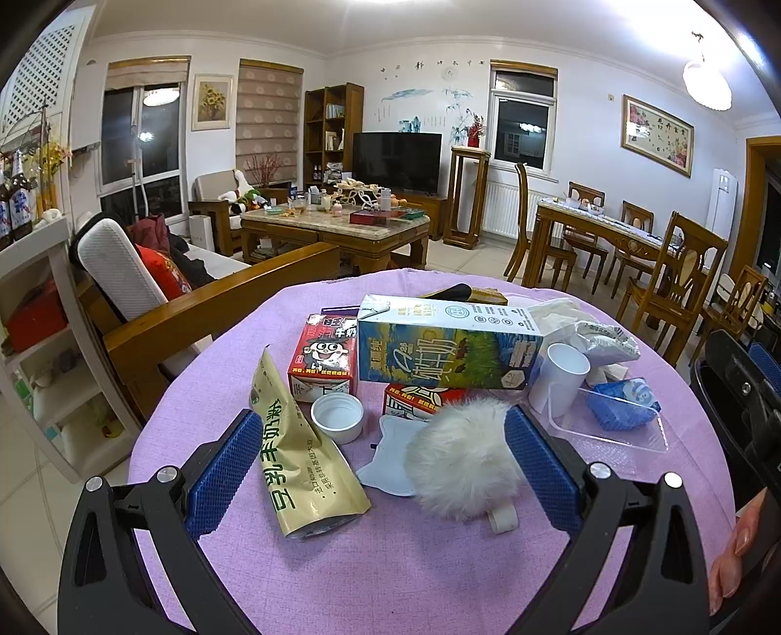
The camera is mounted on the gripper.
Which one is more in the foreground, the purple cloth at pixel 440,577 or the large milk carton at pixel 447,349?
purple cloth
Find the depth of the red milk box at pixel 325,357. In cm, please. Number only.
22.8
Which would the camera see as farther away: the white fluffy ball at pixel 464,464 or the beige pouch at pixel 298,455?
beige pouch
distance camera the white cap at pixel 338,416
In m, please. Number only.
0.205
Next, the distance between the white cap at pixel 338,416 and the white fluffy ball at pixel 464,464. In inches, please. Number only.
4.0
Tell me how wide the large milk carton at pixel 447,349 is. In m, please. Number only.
0.059
